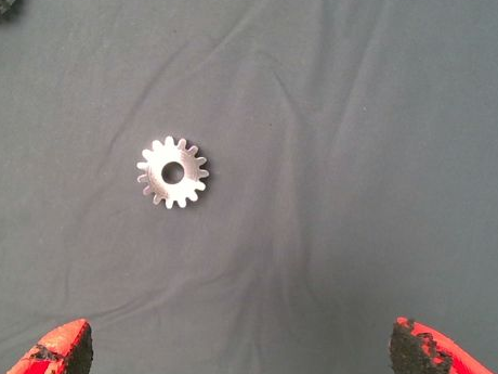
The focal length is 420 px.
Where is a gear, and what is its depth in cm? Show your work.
Location: (167, 155)
Edges: (147, 149), (198, 195)
Apparent size = sqrt((198 - 147)**2 + (195 - 149)**2) = 69 px
True size ~ 4.8 cm
Depth = focal length * true size / apparent size = 420 * 4.8 / 69 = 29.2 cm
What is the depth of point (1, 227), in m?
0.33
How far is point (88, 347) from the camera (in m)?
0.09
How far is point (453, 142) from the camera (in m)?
0.33
